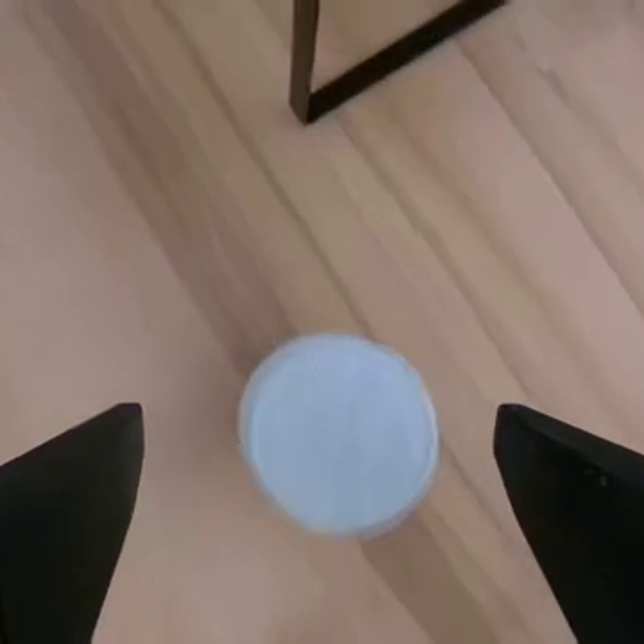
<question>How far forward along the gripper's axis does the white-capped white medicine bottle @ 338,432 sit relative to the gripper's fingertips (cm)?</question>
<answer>~1.6 cm</answer>
